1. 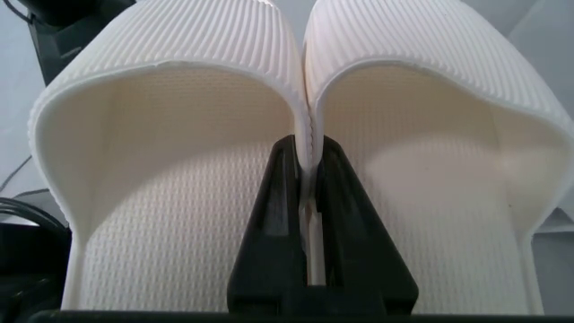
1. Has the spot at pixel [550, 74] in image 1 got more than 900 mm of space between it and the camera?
no
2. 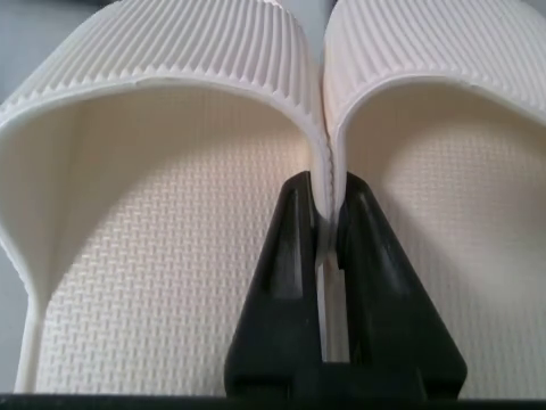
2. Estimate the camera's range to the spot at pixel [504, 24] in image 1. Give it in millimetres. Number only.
523
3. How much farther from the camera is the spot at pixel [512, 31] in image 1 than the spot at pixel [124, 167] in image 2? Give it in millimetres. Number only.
342
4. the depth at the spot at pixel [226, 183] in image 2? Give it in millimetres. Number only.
177
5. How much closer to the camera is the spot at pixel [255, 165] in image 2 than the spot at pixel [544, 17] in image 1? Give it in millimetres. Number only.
330
